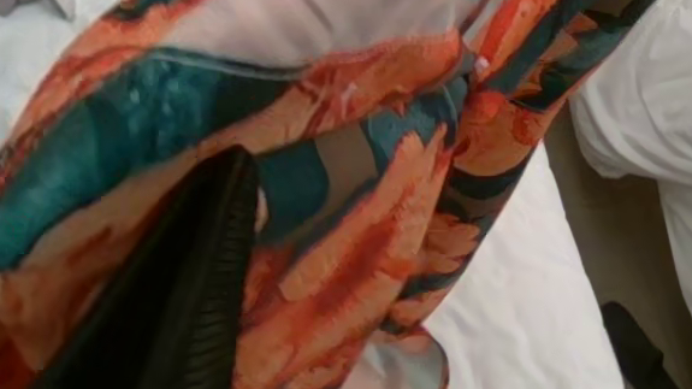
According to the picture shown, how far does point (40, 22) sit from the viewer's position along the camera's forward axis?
0.769 metres

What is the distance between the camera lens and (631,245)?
164.2cm

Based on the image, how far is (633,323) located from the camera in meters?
1.541

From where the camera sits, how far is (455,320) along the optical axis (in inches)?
29.12

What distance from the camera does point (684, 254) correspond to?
1.296 metres

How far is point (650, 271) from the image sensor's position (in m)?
1.621

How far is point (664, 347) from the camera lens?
1538 mm
